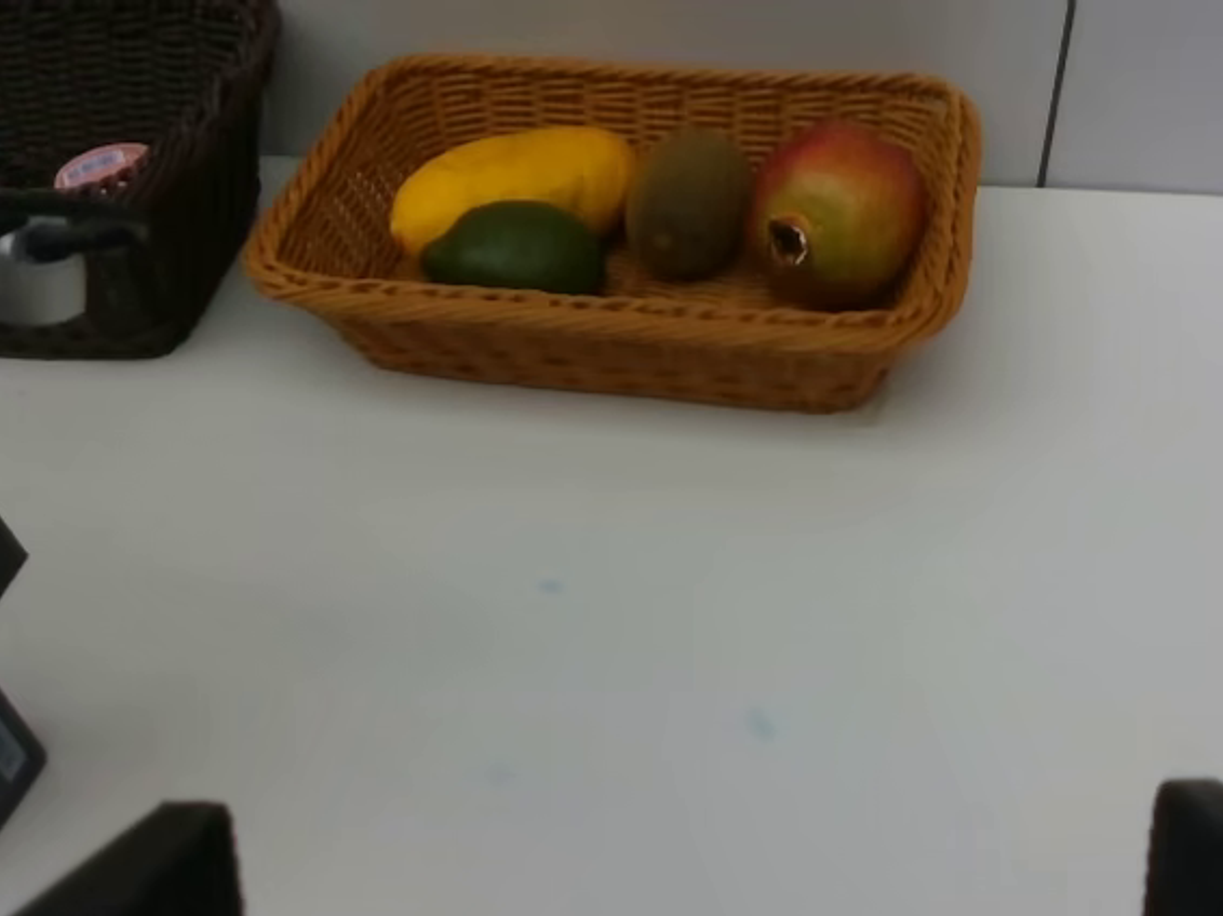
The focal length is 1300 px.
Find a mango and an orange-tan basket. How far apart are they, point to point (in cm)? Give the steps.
Mango: at (513, 169), depth ~ 60.8 cm
Orange-tan basket: at (610, 357), depth ~ 54.6 cm
Gap across the image ~ 10.6 cm
Depth gap = 60.8 - 54.6 = 6.2 cm
Straight-line distance = sqrt(gap across the image**2 + depth gap**2) = sqrt(10.6**2 + 6.2**2) = 12.3 cm
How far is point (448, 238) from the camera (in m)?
0.58
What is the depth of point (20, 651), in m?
0.50
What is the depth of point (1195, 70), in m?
0.62
